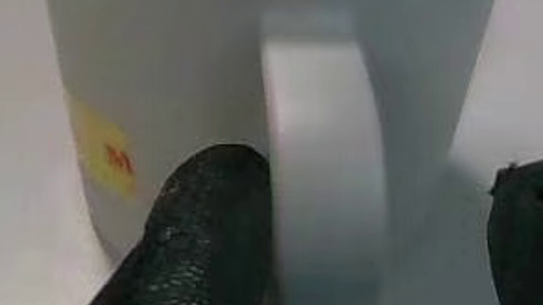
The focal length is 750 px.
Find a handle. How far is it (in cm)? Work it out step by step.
Pixel: (324, 121)
Edges: (274, 199), (384, 200)
Apparent size = √((384 - 274)² + (200 - 199)²) = 110 px
Real size ≈ 1.2 cm
Depth = focal length × real size / apparent size = 750 × 1.2 / 110 = 8.2 cm
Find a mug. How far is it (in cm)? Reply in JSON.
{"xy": [233, 6], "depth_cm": 9.7}
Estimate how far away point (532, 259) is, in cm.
8.3
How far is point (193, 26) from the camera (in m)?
0.101
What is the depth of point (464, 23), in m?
0.119
